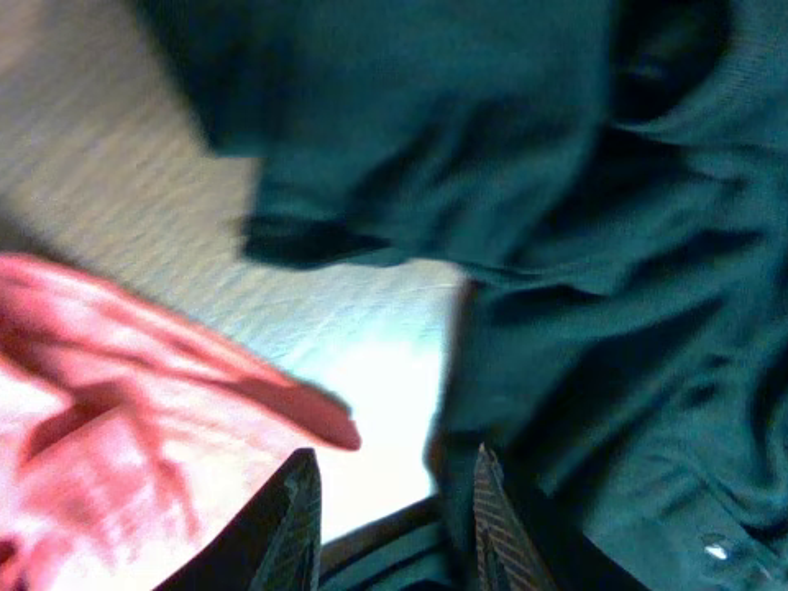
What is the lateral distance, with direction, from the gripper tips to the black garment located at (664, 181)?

Best guess: 8.2 cm right.

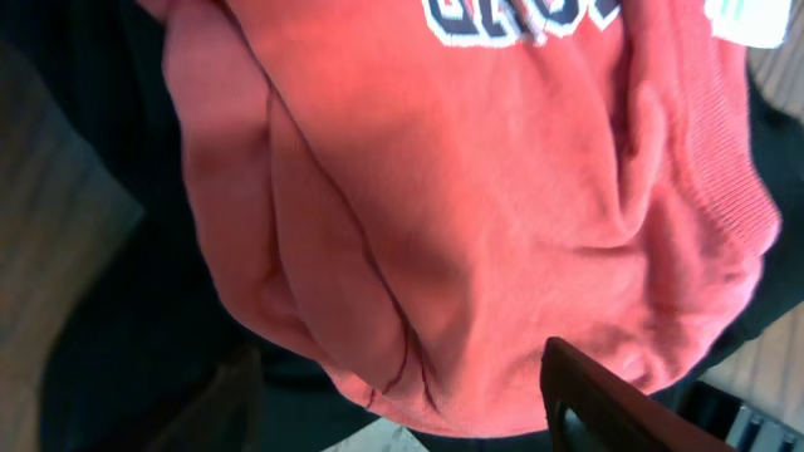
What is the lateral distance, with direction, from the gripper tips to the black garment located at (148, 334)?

Best guess: 7.7 cm left.

